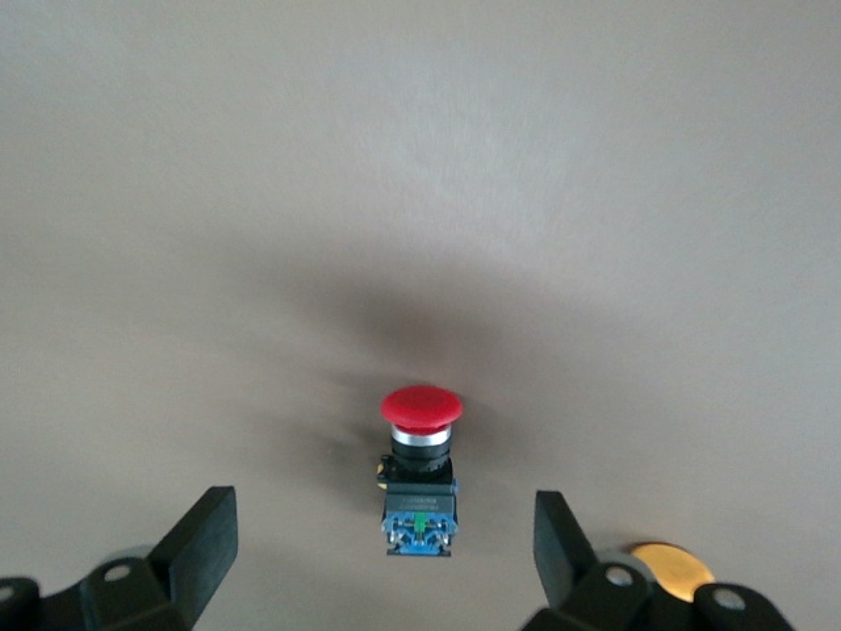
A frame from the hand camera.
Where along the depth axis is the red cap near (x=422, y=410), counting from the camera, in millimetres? 231 millimetres
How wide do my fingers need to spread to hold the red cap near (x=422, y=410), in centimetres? 3.7 centimetres
